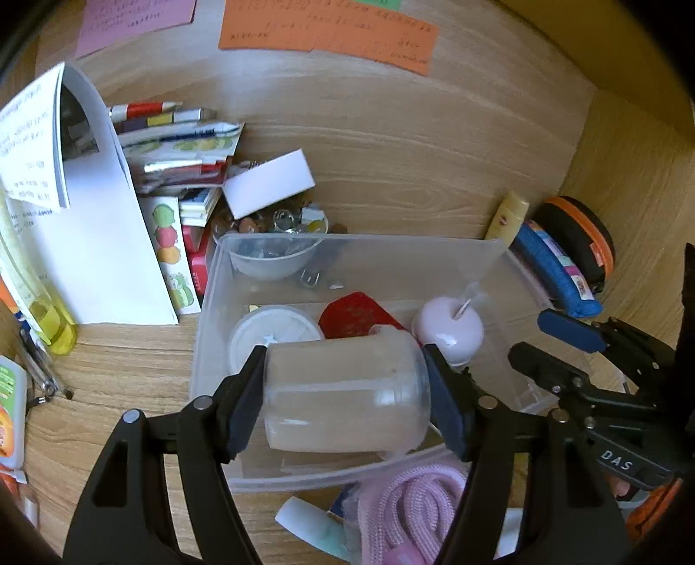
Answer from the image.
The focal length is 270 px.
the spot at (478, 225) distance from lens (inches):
14.7
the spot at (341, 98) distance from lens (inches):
8.6
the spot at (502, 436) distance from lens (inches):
2.3
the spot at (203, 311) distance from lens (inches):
5.1
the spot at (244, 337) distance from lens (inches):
6.4
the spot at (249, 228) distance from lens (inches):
8.0
